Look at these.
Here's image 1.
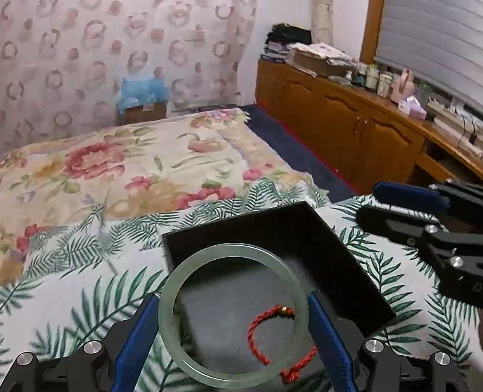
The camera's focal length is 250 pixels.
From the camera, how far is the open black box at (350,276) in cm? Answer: 17 cm
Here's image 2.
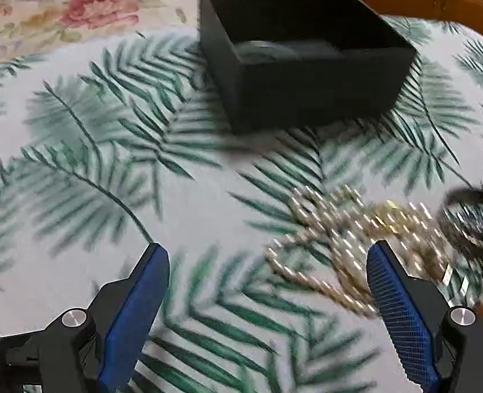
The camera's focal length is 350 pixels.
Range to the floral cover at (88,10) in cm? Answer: 92 cm
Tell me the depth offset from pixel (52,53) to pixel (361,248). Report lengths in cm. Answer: -10 cm
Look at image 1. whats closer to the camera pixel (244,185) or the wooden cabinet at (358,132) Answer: Pixel (244,185)
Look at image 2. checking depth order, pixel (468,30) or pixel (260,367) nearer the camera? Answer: Pixel (260,367)
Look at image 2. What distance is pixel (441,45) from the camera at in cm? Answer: 33 cm
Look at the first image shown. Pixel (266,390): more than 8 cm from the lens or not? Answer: Yes
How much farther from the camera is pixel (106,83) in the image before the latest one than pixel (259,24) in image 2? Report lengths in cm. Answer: 126 cm
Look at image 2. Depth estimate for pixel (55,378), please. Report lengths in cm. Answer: 6 cm
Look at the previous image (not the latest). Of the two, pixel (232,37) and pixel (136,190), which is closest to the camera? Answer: Pixel (136,190)
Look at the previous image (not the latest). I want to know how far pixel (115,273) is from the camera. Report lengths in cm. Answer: 20 cm
